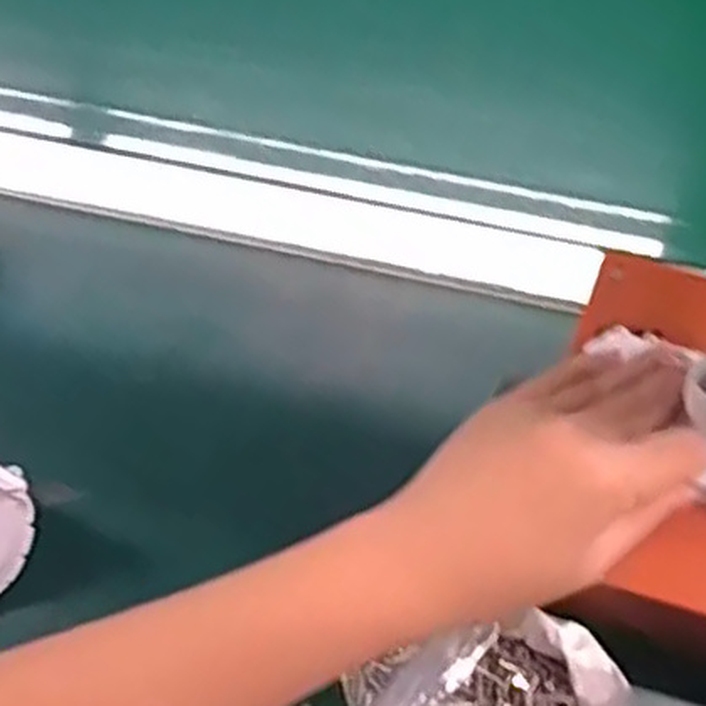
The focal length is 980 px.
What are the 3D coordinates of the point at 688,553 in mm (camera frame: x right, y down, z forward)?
(124, 74, 351)

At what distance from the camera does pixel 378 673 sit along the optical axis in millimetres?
382

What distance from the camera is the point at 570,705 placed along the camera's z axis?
0.36 metres

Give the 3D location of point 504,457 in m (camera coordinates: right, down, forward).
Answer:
(0.050, 0.035, 0.323)

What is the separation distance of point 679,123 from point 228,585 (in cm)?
94.8

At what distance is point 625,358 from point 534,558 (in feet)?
0.35

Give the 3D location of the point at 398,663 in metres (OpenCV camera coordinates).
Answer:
(0.018, 0.121, 0.376)

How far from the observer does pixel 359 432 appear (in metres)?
0.52

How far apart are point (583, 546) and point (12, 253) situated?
0.35 metres

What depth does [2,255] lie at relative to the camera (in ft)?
1.77

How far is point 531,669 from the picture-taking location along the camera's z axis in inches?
14.62

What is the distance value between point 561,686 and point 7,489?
0.24 metres

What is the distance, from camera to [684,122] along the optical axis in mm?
1109

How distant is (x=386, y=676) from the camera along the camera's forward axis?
0.38 metres

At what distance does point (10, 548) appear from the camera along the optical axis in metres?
0.43

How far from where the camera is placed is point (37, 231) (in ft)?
1.78
